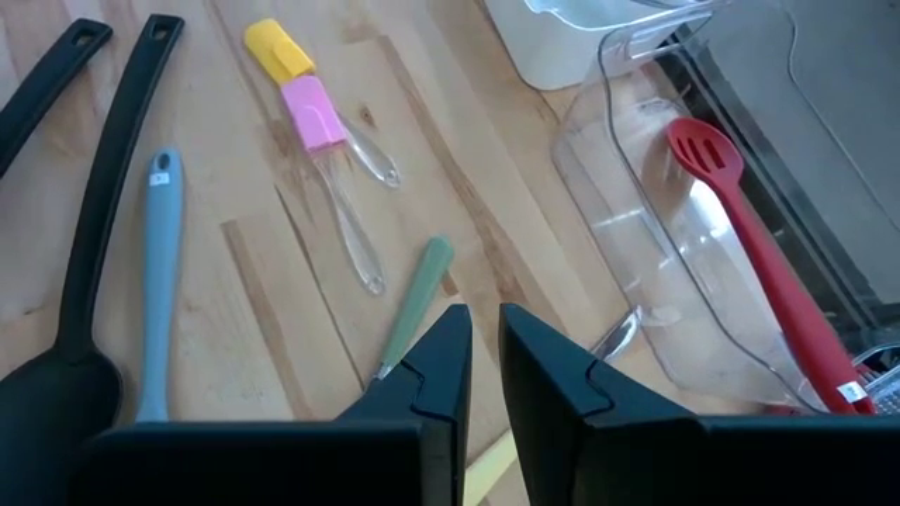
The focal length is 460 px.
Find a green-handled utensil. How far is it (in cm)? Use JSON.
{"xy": [436, 259], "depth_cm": 32.6}
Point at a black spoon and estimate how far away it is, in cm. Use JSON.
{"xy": [61, 392], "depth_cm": 25.3}
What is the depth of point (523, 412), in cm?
8.7
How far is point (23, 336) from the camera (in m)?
0.270
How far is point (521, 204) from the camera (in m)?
0.355
